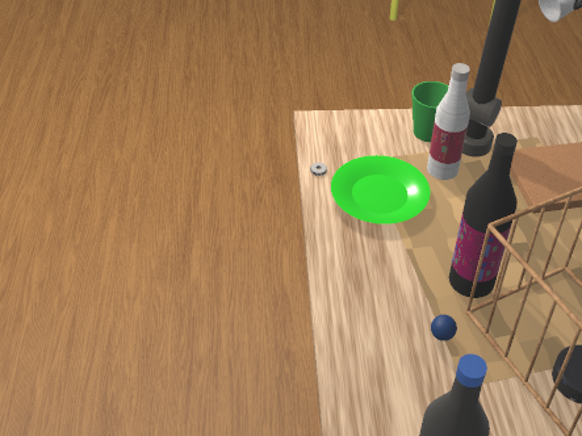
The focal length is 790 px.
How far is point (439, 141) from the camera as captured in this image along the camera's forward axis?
1395 millimetres

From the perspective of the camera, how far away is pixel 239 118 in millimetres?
2543

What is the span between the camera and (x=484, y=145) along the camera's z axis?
147.4 cm

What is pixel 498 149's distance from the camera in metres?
1.066

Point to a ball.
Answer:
(443, 327)

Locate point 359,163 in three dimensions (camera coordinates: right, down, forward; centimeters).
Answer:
(12.8, -10.2, 146.0)

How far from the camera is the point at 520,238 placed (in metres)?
1.347

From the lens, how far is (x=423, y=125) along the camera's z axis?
1.497 meters

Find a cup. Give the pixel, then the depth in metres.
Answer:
(425,113), 1.471 metres

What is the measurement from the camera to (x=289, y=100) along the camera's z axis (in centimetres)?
261.3

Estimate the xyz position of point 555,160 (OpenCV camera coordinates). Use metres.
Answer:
(0.503, -0.109, 1.459)

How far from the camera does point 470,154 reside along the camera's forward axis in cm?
148.9
